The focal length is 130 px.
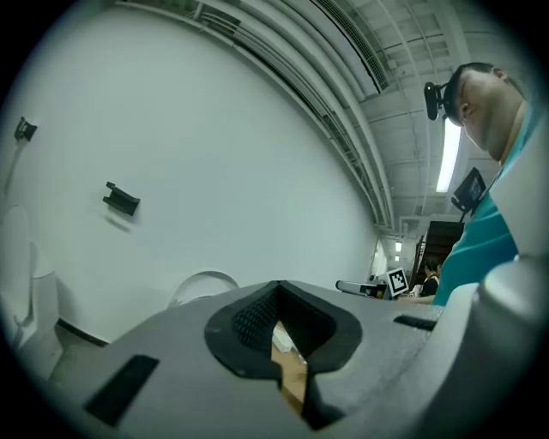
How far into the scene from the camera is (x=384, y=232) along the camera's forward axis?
3511 mm

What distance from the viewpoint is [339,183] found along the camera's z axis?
5.398 feet

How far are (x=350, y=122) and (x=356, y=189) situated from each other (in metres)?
1.312

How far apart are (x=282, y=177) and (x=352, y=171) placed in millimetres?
1309

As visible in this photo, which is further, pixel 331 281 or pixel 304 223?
pixel 331 281

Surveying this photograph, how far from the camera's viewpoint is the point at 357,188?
7.001ft

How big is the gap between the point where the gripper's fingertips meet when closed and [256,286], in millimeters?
27

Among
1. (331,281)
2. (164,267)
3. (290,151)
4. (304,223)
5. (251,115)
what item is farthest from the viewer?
(331,281)

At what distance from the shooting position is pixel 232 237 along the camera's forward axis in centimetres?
79.8

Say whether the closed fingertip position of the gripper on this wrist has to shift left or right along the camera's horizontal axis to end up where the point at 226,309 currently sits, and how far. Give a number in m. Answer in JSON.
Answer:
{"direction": "left", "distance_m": 0.036}

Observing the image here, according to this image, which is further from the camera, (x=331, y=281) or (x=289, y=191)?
(x=331, y=281)

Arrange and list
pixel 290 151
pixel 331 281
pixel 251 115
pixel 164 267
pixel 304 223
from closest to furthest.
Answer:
1. pixel 164 267
2. pixel 251 115
3. pixel 290 151
4. pixel 304 223
5. pixel 331 281

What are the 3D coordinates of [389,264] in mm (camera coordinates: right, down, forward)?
(4928, 2007, 4444)

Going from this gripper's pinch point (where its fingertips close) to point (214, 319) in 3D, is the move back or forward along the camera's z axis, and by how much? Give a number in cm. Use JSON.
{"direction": "back", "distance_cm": 5.7}

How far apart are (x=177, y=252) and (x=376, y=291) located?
86.2 centimetres

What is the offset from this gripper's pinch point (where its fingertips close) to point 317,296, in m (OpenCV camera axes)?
(0.019, -0.002, -0.034)

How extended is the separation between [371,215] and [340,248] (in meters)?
1.859

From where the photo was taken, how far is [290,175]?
3.529ft

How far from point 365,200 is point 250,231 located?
2.739 m

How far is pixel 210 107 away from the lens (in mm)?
636

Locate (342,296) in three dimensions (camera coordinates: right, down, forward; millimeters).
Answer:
(44, 51, 72)

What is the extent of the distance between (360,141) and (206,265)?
2.087 m

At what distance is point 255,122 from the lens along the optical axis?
0.844 meters

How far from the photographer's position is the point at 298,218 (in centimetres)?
115.6

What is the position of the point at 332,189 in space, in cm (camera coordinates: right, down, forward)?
(70.2, -37.0, 152.5)

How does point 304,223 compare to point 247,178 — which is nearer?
point 247,178

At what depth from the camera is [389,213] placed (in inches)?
93.43
